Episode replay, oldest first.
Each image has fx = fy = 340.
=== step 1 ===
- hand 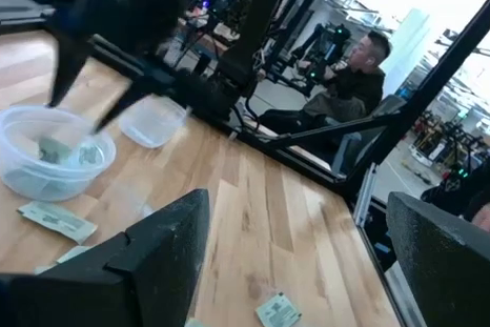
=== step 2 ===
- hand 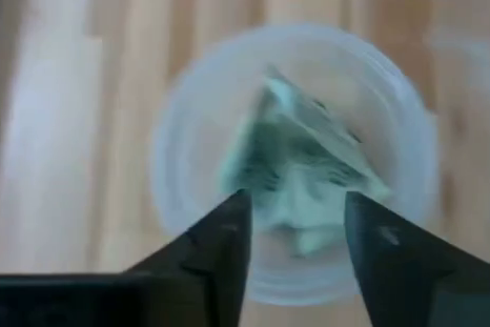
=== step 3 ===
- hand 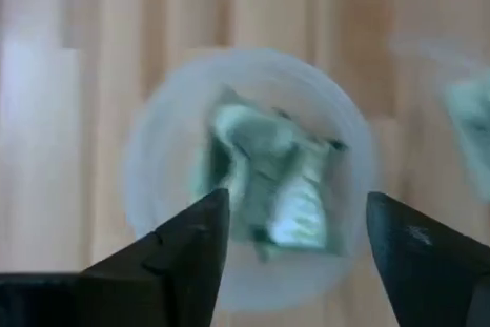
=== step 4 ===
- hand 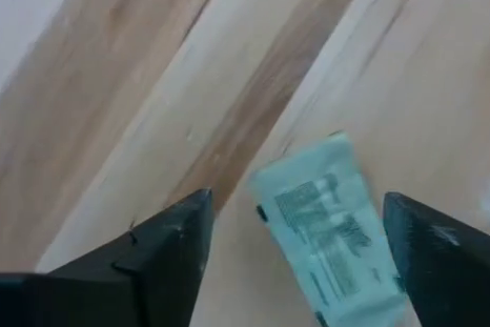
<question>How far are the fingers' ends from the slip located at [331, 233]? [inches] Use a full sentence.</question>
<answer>The distance from the fingertips to the slip located at [331, 233] is 0.7 inches.</answer>
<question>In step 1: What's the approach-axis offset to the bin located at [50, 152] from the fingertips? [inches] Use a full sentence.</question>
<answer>Moving straight along its axis, the tool tip reaches the level of the bin located at [50, 152] after 8.4 inches.</answer>
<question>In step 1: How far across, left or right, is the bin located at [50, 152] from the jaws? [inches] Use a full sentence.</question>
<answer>The horizontal offset in the image from the tool tip to the bin located at [50, 152] is 9.0 inches left.</answer>
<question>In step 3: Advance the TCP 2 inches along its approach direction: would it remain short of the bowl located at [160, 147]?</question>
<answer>yes</answer>
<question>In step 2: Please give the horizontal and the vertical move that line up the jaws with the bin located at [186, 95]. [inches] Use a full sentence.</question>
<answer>To center the bin located at [186, 95] on the tool axis, the gripper moves 2.4 inches left and 0.7 inches up.</answer>
